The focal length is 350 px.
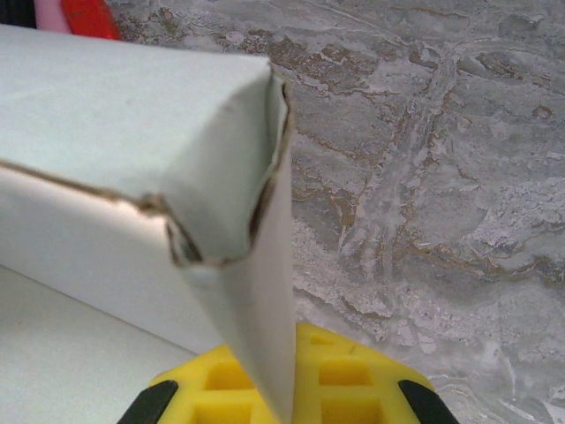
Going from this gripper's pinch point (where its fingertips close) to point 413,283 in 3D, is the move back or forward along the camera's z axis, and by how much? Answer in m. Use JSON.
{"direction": "forward", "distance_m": 0.176}

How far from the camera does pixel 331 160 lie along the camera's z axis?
28.8 centimetres

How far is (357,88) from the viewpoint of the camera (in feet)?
0.967

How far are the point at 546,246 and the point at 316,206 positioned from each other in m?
0.180

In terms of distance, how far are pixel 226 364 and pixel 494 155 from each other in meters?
0.285

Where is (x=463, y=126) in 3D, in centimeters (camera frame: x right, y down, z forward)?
(14.8, -7.1, 28.2)

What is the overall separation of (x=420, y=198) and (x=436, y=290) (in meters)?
0.073

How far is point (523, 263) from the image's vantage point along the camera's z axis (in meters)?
0.263

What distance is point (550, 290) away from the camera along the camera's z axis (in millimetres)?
259

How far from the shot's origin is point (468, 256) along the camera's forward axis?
26.8 centimetres

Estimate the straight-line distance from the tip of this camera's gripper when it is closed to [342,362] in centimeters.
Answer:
2.5

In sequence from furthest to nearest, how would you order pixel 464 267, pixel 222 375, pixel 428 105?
pixel 428 105 → pixel 464 267 → pixel 222 375

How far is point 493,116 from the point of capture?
281 mm

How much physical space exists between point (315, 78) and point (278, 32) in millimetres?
57

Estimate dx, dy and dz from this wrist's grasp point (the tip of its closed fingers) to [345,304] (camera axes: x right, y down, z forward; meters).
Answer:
(0.048, 0.037, 0.178)

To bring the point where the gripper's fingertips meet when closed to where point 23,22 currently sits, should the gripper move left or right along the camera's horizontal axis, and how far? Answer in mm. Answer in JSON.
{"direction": "left", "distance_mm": 222}

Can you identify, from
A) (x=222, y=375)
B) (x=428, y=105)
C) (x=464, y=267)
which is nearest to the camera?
(x=222, y=375)

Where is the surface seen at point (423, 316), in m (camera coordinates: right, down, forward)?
(0.108, 0.081, 0.265)

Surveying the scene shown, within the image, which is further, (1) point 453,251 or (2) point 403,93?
(2) point 403,93

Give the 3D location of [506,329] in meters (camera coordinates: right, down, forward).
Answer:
(0.168, 0.089, 0.258)

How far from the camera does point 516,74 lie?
284 millimetres

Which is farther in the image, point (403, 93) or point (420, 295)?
point (403, 93)

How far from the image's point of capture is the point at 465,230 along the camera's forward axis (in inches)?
10.65

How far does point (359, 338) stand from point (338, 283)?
0.149 feet

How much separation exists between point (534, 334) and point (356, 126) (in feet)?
0.689

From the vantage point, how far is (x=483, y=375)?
255mm

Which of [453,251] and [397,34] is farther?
[397,34]
